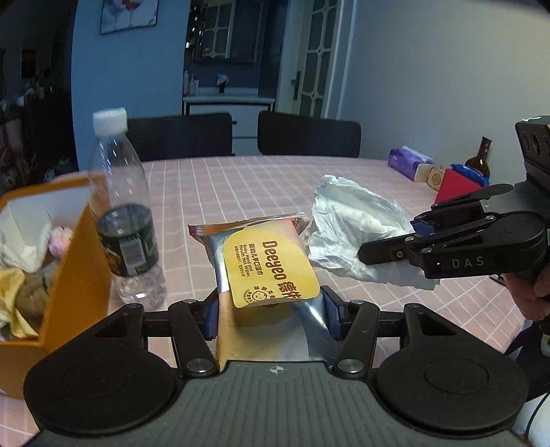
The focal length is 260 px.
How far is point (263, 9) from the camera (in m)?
1.781
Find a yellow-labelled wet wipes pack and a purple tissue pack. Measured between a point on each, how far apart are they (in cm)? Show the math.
Yellow-labelled wet wipes pack: pixel (265, 261), depth ≈ 12.7 cm
Purple tissue pack: pixel (407, 163), depth ≈ 81.1 cm
Difference in the image plane ≈ 52.5 cm
Depth difference = 81.1 - 12.7 = 68.4 cm
Total distance = sqrt(difference in the image plane^2 + depth difference^2) = sqrt(52.5^2 + 68.4^2) = 86.2 cm
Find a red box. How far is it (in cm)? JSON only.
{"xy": [459, 186], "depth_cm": 57.5}
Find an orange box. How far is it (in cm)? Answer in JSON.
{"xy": [76, 254], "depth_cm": 18.1}
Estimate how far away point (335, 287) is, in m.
0.347
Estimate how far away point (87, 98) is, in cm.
129.9
